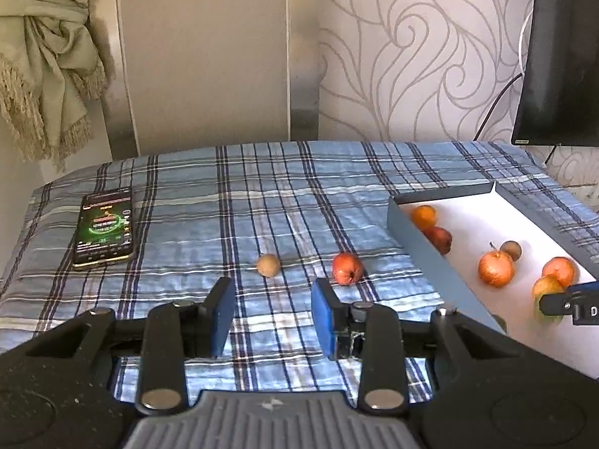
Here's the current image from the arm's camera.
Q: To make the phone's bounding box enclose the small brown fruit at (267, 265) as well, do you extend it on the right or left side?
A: Right
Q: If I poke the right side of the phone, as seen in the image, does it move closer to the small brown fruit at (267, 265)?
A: No
